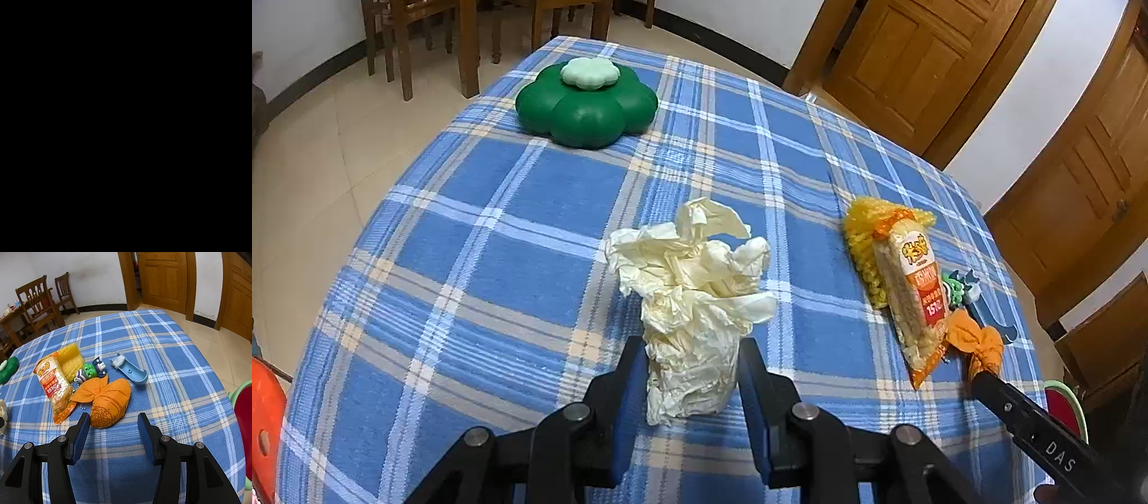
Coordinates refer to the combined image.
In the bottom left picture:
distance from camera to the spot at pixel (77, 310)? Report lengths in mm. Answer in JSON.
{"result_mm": 1853}
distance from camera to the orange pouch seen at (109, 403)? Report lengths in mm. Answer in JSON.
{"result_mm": 115}
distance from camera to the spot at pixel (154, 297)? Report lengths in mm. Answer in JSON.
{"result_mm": 1614}
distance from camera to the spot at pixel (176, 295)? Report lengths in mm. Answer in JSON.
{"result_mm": 1370}
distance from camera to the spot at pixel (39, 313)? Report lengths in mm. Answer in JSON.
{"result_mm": 931}
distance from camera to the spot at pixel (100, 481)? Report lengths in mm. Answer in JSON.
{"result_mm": 84}
